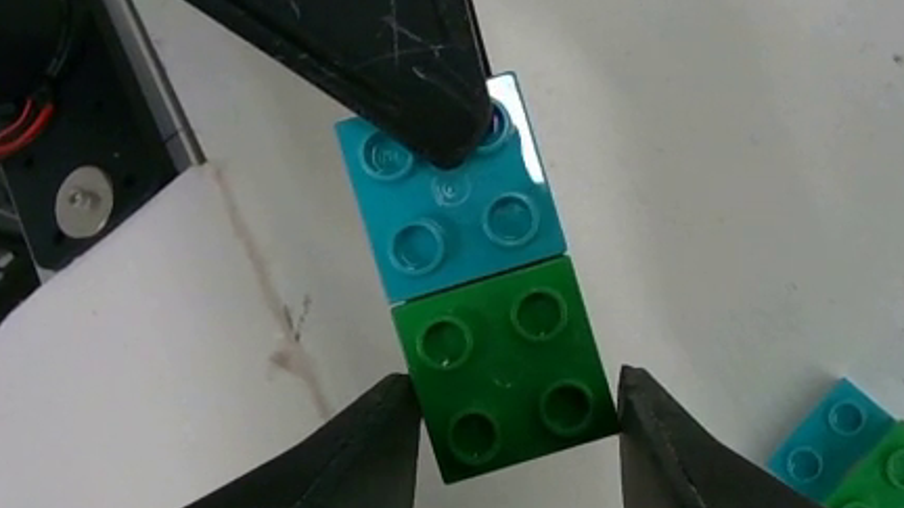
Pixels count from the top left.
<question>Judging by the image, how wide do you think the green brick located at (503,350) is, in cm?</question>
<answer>About 3.0 centimeters.</answer>
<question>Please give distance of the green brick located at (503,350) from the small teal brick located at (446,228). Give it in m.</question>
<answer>About 0.022 meters.</answer>
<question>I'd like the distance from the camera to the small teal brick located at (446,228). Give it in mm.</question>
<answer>About 134 millimeters.</answer>
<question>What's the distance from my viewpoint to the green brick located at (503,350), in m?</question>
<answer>About 0.135 meters.</answer>
